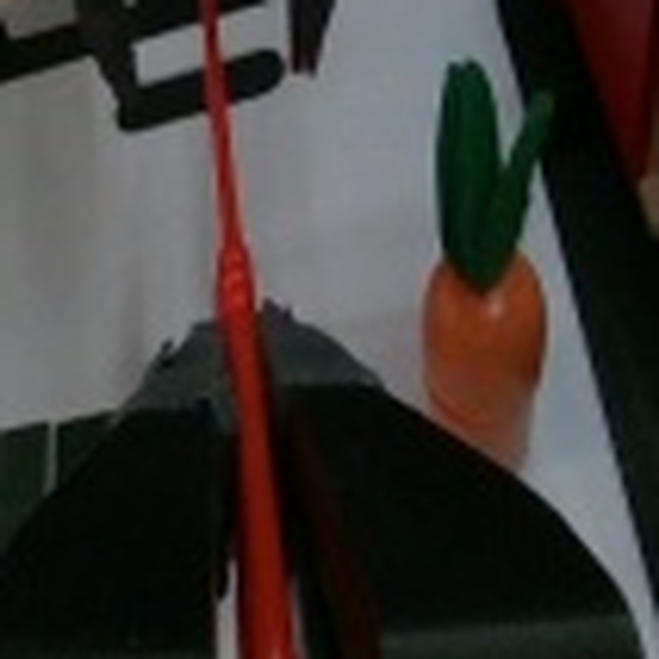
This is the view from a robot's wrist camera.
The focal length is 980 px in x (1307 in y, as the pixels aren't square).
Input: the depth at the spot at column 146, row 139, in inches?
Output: about 17.4 in
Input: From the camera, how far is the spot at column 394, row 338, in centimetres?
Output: about 38.6 cm
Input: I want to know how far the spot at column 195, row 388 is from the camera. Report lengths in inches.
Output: about 4.4 in
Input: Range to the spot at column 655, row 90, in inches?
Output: about 13.9 in
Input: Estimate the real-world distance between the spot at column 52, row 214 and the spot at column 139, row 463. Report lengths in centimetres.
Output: about 35.4 cm
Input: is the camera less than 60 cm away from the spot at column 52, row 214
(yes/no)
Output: yes
